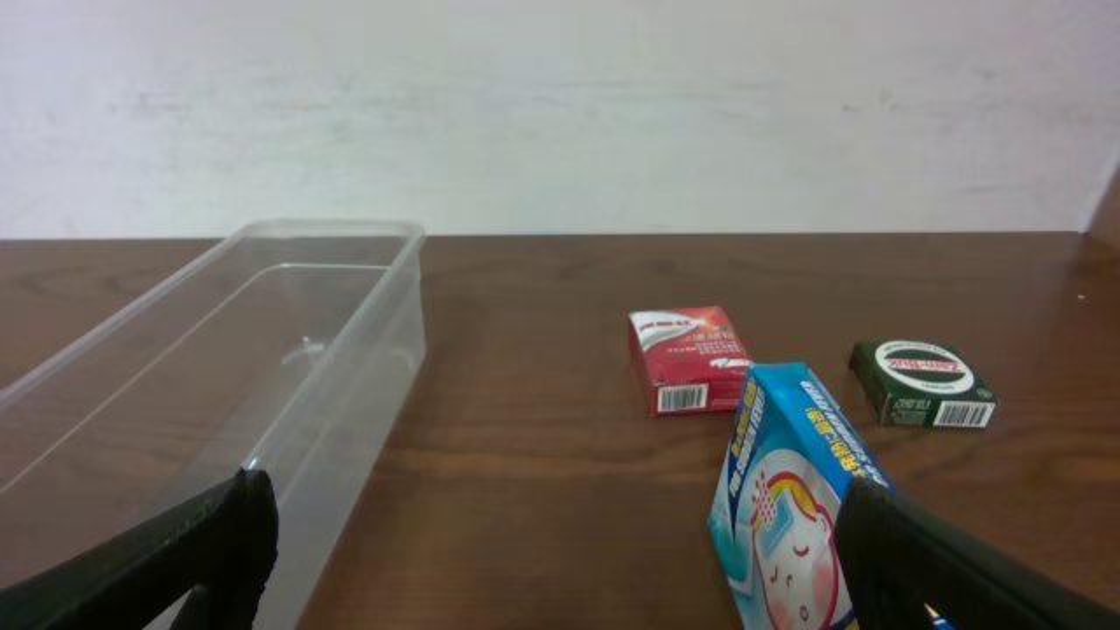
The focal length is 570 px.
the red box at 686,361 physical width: 69 mm
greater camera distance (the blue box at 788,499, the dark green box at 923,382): The dark green box
